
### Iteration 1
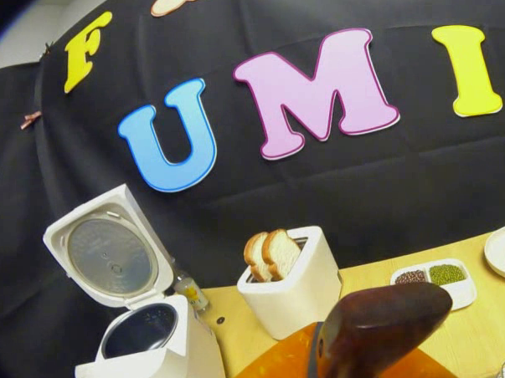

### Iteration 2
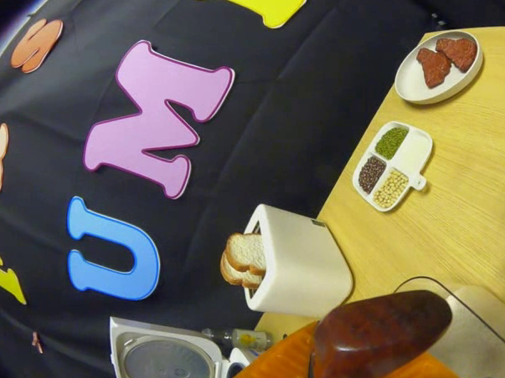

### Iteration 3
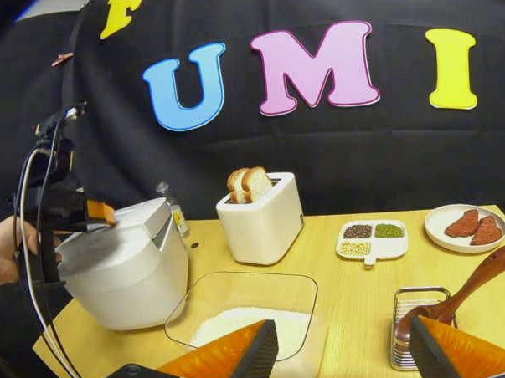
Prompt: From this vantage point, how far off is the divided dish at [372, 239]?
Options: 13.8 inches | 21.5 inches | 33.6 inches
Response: 21.5 inches

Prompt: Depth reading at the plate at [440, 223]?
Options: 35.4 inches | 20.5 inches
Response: 20.5 inches

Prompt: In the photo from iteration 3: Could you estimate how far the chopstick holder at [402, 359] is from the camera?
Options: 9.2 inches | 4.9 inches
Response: 9.2 inches

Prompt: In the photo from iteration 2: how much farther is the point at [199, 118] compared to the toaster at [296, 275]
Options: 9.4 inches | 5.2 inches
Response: 9.4 inches

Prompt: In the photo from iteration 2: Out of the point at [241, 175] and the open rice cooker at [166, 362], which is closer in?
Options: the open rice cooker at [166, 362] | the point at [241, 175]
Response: the open rice cooker at [166, 362]

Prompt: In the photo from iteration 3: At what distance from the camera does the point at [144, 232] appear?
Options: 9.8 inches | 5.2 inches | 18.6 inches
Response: 18.6 inches

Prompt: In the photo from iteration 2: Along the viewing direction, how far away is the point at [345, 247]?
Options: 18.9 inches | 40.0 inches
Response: 18.9 inches

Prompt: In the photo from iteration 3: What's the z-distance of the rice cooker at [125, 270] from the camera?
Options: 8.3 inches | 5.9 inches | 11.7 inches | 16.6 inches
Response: 16.6 inches

